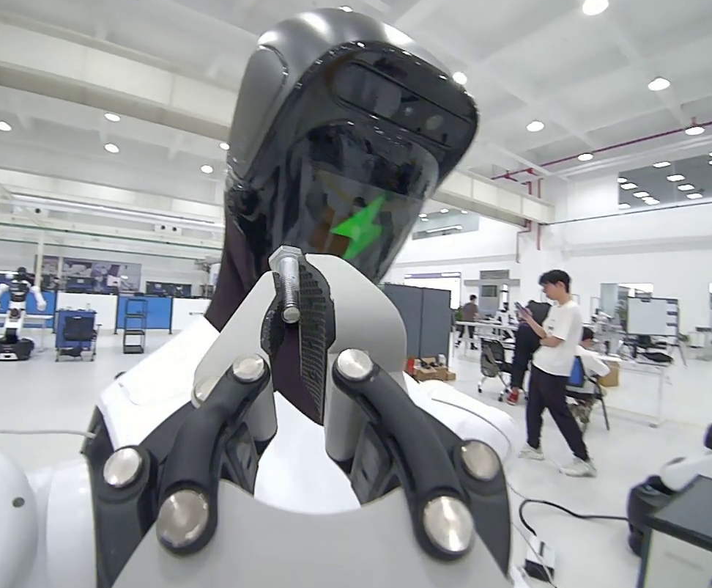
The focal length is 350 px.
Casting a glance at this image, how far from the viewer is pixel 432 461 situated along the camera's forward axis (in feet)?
0.227

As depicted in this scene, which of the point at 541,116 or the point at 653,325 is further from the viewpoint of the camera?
the point at 541,116

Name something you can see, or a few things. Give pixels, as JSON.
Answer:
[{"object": "metal bolt", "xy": [285, 284]}]

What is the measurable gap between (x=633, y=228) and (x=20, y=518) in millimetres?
7420

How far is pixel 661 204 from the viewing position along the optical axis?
5.702 meters

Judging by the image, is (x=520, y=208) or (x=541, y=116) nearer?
(x=541, y=116)

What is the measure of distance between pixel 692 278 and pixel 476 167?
374.5 centimetres

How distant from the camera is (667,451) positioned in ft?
10.494

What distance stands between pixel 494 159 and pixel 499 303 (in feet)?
8.564

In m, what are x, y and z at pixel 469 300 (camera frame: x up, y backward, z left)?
(-0.149, -6.447, -1.924)

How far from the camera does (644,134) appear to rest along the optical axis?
17.813ft

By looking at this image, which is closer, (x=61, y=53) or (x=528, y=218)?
(x=61, y=53)

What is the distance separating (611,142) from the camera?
226.83 inches

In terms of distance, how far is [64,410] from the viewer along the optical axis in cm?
266.5

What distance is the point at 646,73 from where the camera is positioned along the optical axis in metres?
4.311

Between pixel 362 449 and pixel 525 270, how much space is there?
7.619 metres

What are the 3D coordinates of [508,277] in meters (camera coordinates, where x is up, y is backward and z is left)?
(0.286, -6.865, -2.797)

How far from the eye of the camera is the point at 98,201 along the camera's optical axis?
5.199 metres
